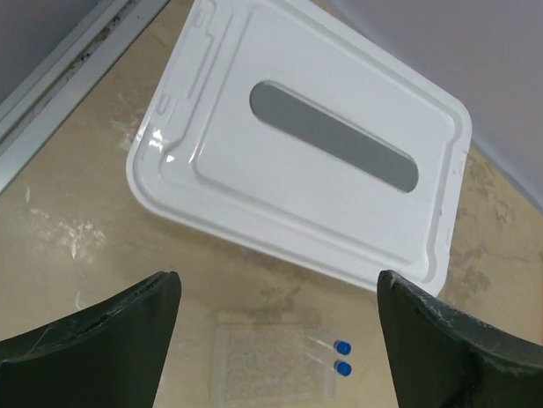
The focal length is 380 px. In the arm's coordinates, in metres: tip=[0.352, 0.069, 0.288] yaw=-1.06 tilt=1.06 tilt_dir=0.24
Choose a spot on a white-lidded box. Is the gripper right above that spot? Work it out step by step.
White-lidded box: at (306, 150)
Going straight down, the gripper lands at: (172, 278)
Error right in the image ≈ 0.071 m
Error up in the image ≈ 0.099 m
Image right, in the arm's axes = (cos(yaw), sin(yaw)) = (cos(-1.06), sin(-1.06)) = (0.489, -0.872)
Image up, in the arm's axes = (-sin(yaw), cos(yaw)) = (0.872, 0.489)
Move = error right * image right + error up * image up = 0.071 * (0.489, -0.872) + 0.099 * (0.872, 0.489) = (0.121, -0.014) m
Goal = tip + move = (0.352, 0.069) + (0.121, -0.014) = (0.473, 0.055) m
Distance to move = sqrt(0.121^2 + (-0.014)^2) = 0.122 m
Lined up (within 0.02 m)? 0.122 >= 0.02, so no
